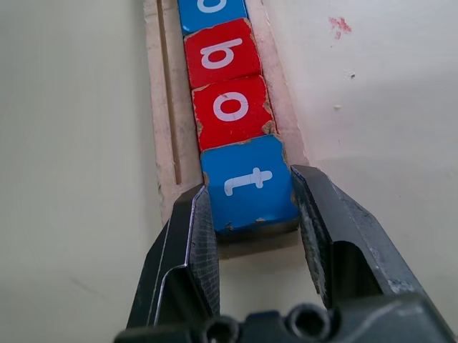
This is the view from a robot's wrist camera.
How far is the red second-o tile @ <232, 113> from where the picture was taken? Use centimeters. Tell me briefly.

Seen from the camera, the red second-o tile @ <232, 113> lies at a depth of 11.4 cm.

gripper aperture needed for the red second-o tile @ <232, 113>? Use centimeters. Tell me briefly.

The physical width of the red second-o tile @ <232, 113> comes out to 3.0 cm.

